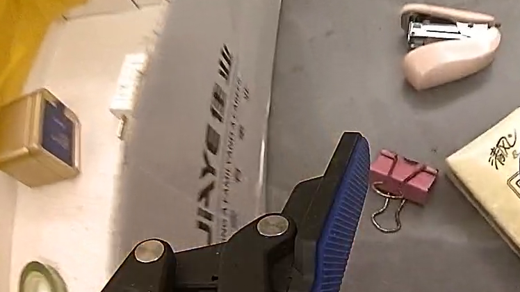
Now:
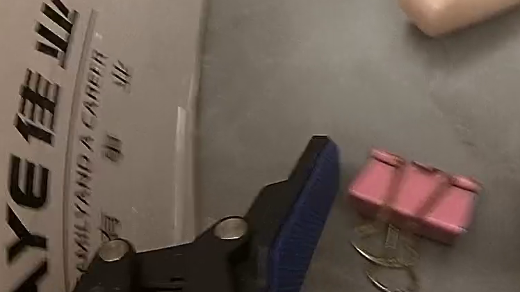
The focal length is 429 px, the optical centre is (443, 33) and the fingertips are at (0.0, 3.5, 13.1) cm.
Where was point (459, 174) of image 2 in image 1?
[428, 165]
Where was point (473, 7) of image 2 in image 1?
[443, 75]
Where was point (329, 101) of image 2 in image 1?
[354, 122]
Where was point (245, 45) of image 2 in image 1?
[301, 84]
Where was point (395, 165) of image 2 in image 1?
[392, 158]
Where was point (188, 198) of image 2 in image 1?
[264, 172]
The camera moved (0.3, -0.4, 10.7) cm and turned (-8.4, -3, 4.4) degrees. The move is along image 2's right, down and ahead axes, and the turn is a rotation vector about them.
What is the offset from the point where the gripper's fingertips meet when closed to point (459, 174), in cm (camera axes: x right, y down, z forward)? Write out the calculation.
In image 1: (428, 165)
Lens distortion: small
With the camera's turn undone = (428, 165) rotated by (8.4, 3, -4.4) degrees = (458, 99)
Parallax in y = 99 − 174 = -75 px
Pixels from centre = 99 − 33 = 66 px
Depth = (focal length × move down − pixels from centre × move ahead) ÷ parallax = (429 × (-0.4) − 66 × 10.7) ÷ (-75) = (-171.6 − 706.2) ÷ (-75) = -877.8 ÷ (-75) = 11.7 cm
Right of the camera ≈ 0.5 cm
Down from the camera ≈ 4.0 cm
Offset = (right, down, depth) − fingertips = (0.5, 4.0, 11.7) − (0.0, 3.5, 13.1) = (0.5, 0.5, -1.4) cm
Between the fingers? yes
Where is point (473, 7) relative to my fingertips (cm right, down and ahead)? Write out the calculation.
In image 1: (443, 75)
Lens distortion: small
With the camera's turn undone = (443, 75) rotated by (8.4, 3, -4.4) degrees = (466, 11)
Parallax in x = 466 − 473 = -7 px, too small to triangulate
Depth ≈ 13.6 cm
Right of the camera = (x − centre x) × depth ÷ focal length = (473 − 443) × 13.6 ÷ 429 = 1.0 cm
Down from the camera = (y − centre y) × depth ÷ focal length = (7 − 33) × 13.6 ÷ 429 = -0.8 cm
Offset = (right, down, depth) − fingertips = (1.0, -0.8, 13.6) − (0.0, 3.5, 13.1) = (1.0, -4.3, 0.5) cm
Between the fingers? no
